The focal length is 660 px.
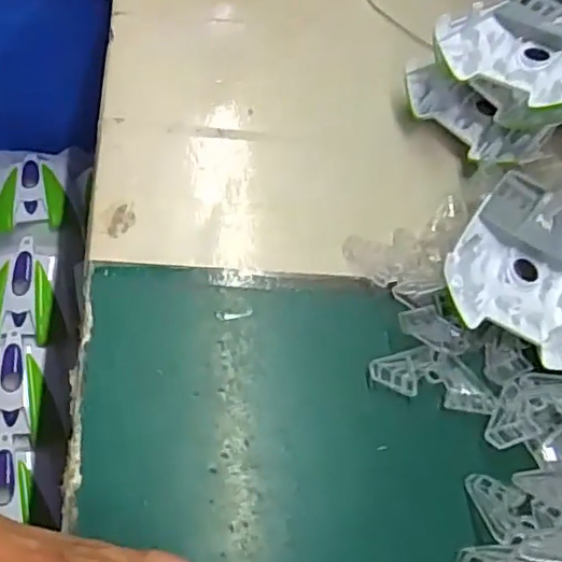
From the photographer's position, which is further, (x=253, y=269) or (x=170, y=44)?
(x=170, y=44)

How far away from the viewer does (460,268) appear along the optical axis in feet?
1.285

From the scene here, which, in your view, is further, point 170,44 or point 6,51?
point 6,51

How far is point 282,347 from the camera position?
0.380 meters

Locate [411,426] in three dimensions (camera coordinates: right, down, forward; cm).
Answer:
(6.8, 7.9, 37.1)

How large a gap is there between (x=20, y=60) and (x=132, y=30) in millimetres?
195

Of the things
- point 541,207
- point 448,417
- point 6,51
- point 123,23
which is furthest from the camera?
point 6,51

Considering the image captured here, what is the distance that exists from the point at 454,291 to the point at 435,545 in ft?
0.446

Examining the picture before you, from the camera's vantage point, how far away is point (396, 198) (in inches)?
17.28

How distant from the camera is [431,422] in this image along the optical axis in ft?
1.222

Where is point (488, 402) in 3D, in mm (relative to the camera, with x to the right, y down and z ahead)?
(110, 66, 380)

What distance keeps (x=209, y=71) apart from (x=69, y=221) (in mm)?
271

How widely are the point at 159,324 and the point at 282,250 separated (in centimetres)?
9.2

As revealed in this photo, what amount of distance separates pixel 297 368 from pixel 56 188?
41.0cm

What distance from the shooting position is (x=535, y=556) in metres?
0.332

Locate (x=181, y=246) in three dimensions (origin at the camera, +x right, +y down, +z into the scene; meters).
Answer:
(-0.062, -0.021, 0.393)

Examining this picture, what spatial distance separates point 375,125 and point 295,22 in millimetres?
114

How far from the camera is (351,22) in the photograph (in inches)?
20.32

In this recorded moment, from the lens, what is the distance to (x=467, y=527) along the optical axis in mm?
348

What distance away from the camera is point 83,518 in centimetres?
31.3

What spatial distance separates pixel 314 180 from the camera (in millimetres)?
435

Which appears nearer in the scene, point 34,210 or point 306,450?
point 306,450

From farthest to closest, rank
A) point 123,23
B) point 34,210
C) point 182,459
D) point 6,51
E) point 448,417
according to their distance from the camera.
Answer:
1. point 34,210
2. point 6,51
3. point 123,23
4. point 448,417
5. point 182,459
